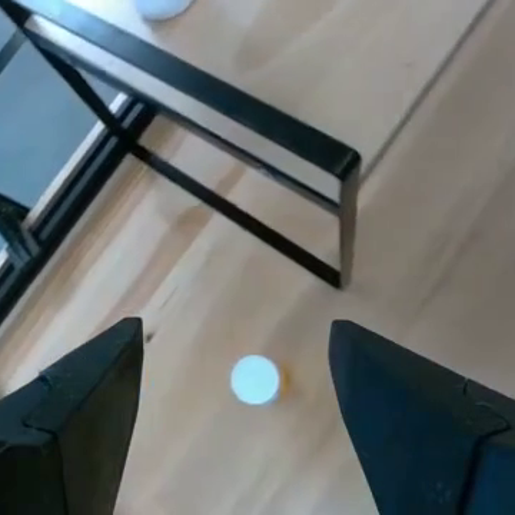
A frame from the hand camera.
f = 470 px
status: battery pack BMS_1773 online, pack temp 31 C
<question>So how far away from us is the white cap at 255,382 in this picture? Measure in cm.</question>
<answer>Approx. 25.0 cm.</answer>
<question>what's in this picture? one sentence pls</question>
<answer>A wrist or gripper camera looks down at a light wooden surface, with two dark gripper fingers on either side of a small white-topped object and a black metal frame above it.</answer>
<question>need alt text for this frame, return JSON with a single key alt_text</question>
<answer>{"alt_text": "Gripper view of a small round white-topped object on a wooden surface near a black metal frame"}</answer>
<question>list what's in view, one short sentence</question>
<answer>Two dark gripper fingers, a small white-topped object, a black metal frame, part of another white object at the top edge, and a wooden surface.</answer>
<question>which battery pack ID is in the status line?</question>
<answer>BMS_1773</answer>
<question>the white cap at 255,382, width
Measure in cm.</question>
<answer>Approx. 2.9 cm.</answer>
